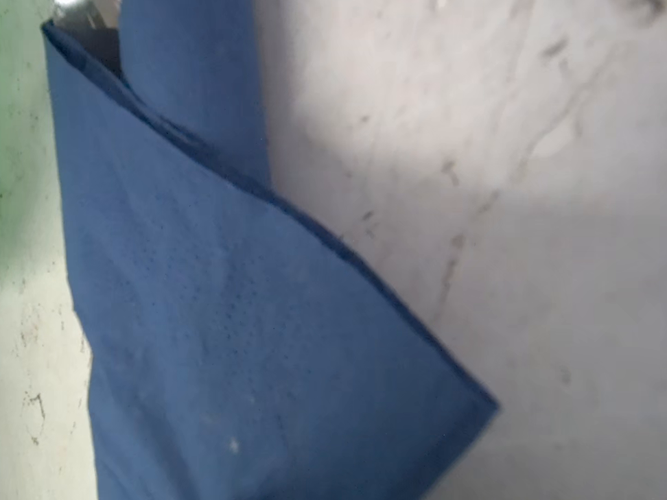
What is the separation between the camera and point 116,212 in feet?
0.311

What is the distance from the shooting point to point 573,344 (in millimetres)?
68

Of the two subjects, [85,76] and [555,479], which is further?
[85,76]

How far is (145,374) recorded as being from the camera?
97 millimetres

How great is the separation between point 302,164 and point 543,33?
0.040 metres

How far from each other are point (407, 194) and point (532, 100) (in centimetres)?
2.0

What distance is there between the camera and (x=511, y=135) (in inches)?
2.82

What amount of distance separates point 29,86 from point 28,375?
10.7cm

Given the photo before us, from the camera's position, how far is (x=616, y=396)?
6.5 centimetres

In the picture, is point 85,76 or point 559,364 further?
point 85,76

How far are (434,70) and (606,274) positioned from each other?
0.036 metres

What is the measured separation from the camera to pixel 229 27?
0.084 metres

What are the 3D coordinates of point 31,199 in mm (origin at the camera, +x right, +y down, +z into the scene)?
(-116, -18, 161)

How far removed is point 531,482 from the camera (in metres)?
0.071

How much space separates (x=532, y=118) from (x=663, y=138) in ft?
0.047

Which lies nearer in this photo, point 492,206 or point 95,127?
point 492,206

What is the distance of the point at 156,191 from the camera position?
0.086 metres

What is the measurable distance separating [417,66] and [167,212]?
0.163ft

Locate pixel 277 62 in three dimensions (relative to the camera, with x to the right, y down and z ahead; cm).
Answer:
(-1.2, -3.3, 9.1)

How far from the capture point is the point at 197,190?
83mm

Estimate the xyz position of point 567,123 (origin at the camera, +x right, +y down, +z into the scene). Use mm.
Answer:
(30, -15, 68)
